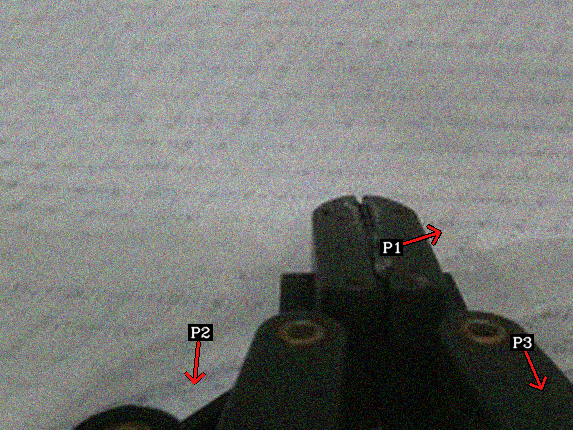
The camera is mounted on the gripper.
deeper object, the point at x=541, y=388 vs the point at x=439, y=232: the point at x=439, y=232
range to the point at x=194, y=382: 0.10 m
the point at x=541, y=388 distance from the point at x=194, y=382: 0.06 m
